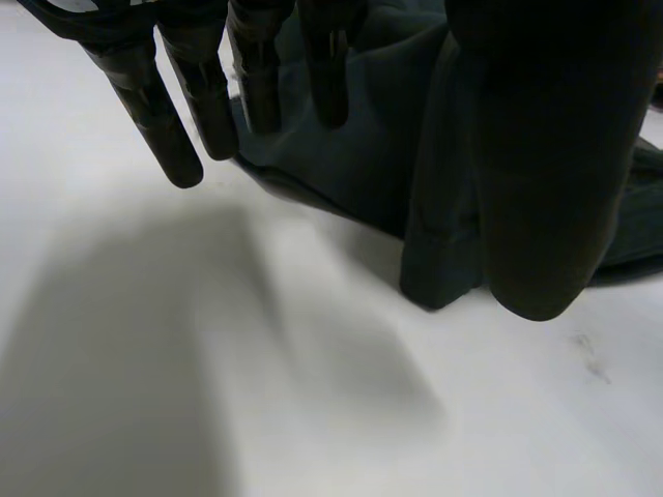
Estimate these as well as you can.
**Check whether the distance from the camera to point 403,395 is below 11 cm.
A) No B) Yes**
A

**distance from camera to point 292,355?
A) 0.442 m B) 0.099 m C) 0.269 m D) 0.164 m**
C

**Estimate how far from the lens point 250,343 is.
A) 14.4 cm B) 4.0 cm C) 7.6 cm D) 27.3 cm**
D

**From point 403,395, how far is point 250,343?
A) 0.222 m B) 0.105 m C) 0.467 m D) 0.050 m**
B

